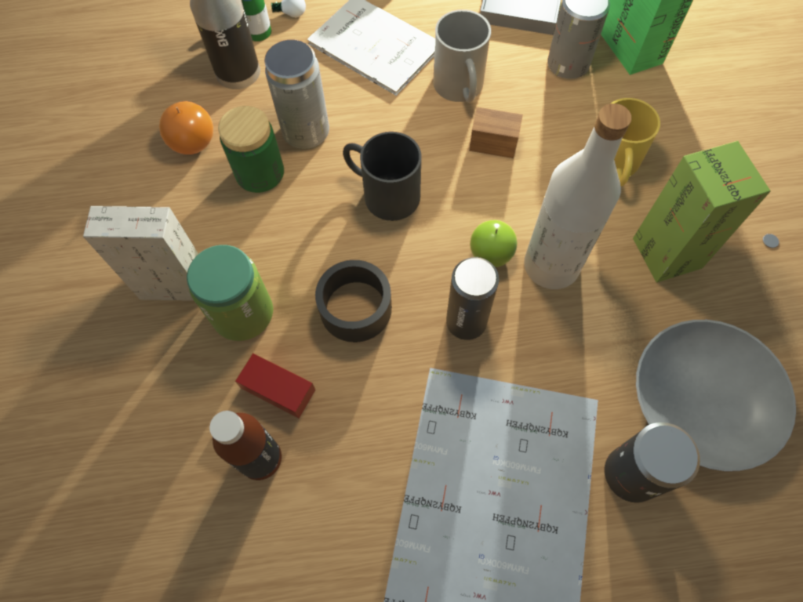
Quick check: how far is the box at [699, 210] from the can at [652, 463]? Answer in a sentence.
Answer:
Measured in 3D, the distance from the box at [699, 210] to the can at [652, 463] is 28.5 cm.
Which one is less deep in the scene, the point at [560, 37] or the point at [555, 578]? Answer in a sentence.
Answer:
Between the point at [560, 37] and the point at [555, 578], the one that comes first in depth is the point at [555, 578].
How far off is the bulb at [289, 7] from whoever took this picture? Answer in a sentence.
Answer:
Relative to the camera, the bulb at [289, 7] sits at a depth of 105.9 cm.
